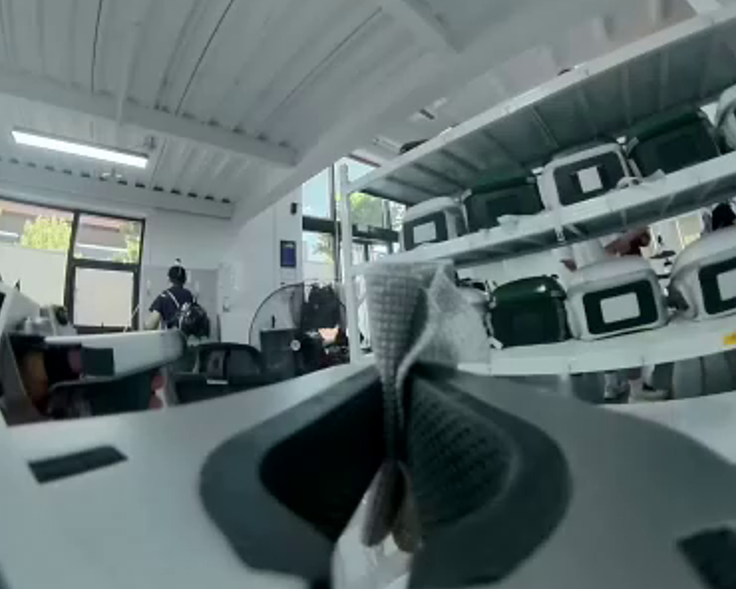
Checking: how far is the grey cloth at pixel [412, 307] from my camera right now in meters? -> 0.10 metres
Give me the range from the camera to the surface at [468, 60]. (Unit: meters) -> 1.43 metres
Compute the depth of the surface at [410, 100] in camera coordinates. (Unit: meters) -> 1.83 metres
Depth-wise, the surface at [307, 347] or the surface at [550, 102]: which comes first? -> the surface at [550, 102]
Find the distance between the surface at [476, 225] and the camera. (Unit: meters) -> 1.05 metres
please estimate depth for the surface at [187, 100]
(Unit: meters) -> 1.93 metres
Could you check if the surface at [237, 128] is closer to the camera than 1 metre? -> nope
